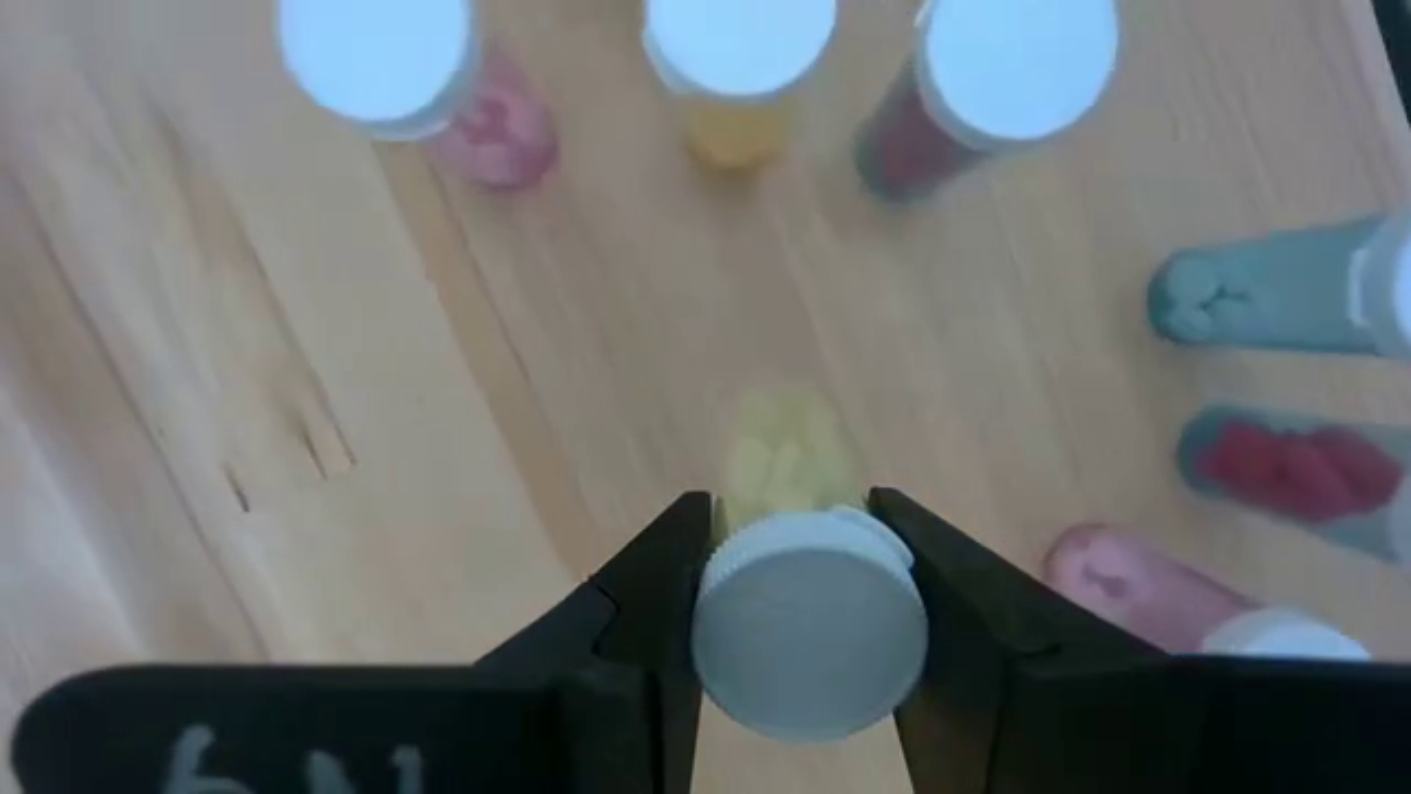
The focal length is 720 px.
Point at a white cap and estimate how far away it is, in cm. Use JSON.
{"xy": [810, 609], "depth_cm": 7.8}
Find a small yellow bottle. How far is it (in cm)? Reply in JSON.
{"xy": [733, 47], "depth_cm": 9.6}
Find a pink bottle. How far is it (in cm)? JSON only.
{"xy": [389, 58], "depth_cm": 9.7}
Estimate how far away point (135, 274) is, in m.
0.207
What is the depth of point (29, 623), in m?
0.218
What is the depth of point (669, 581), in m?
0.077
